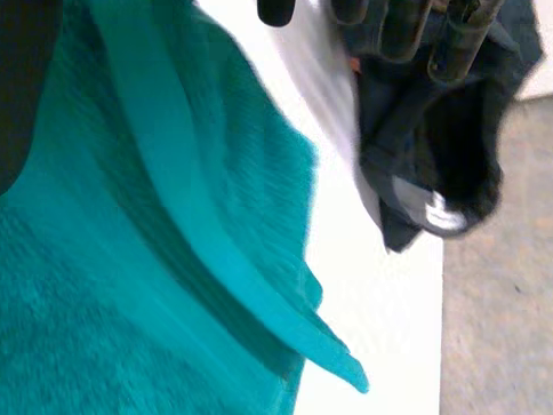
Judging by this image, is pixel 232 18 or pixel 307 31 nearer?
pixel 232 18

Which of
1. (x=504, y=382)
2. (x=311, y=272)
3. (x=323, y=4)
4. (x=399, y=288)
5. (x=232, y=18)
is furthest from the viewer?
(x=504, y=382)

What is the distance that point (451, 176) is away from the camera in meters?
0.465

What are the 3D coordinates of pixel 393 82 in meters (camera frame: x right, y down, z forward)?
(0.102, -0.109, 0.390)

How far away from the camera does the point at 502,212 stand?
715 mm

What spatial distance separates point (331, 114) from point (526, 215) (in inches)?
18.66

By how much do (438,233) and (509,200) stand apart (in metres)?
0.339

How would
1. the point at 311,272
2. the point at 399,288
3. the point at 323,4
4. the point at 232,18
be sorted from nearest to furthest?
1. the point at 232,18
2. the point at 311,272
3. the point at 323,4
4. the point at 399,288

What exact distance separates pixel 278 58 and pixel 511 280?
20.48 inches

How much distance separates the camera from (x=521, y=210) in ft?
2.299

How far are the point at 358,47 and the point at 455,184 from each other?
17.9 cm

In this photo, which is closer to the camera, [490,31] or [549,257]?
[490,31]

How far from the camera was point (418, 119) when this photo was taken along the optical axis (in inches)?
13.99

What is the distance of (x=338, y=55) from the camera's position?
390mm

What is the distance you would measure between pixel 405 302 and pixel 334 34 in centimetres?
29.1

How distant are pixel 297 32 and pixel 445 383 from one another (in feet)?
1.661

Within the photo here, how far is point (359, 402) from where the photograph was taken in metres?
0.357

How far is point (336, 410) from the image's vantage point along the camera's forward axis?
1.052 ft

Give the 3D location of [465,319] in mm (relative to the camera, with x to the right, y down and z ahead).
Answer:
(265, 157, 648)

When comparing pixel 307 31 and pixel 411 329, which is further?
pixel 411 329

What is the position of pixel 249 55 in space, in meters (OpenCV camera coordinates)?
(-0.016, -0.093, 0.271)

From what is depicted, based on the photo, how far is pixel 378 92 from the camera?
0.396 m

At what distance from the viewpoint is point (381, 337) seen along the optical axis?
419mm
